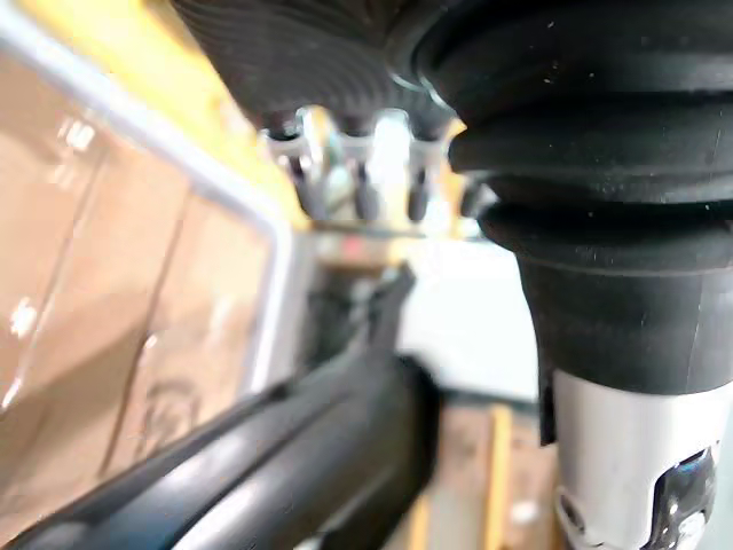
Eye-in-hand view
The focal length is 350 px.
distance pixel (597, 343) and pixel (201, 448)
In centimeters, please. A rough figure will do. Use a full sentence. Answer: The segment joining pixel (597, 343) and pixel (201, 448) has a length of 12 cm.
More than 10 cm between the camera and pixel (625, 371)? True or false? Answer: False.
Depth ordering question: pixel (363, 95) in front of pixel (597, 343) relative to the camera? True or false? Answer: False.
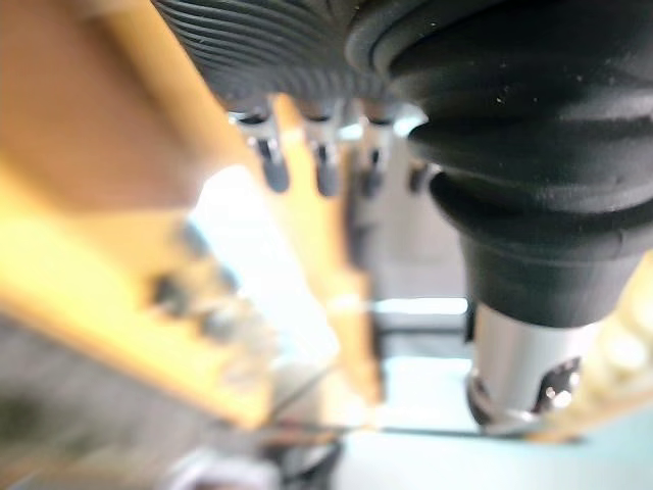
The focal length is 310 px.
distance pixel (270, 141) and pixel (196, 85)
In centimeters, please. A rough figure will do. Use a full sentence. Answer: The segment joining pixel (270, 141) and pixel (196, 85) has a length of 12 cm.
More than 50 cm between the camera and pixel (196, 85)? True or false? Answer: False.
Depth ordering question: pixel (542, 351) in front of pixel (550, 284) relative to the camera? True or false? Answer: False.
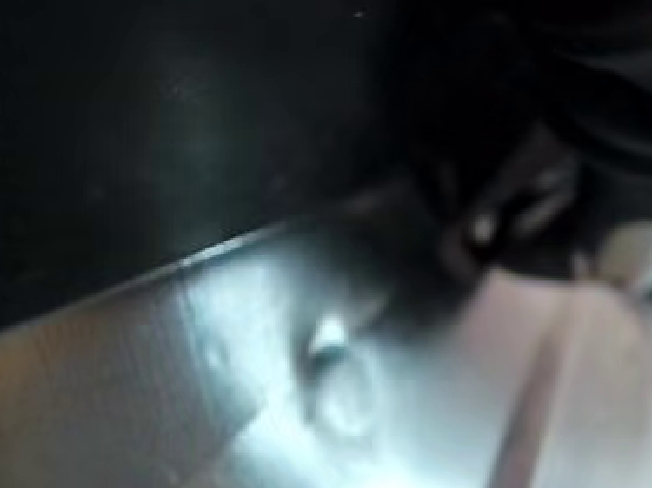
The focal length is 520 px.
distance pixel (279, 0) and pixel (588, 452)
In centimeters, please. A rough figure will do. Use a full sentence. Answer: The segment joining pixel (279, 0) and pixel (588, 452) has a length of 13 cm.
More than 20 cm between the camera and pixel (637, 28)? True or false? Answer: False.
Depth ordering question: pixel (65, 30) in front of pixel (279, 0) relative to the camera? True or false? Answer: True.
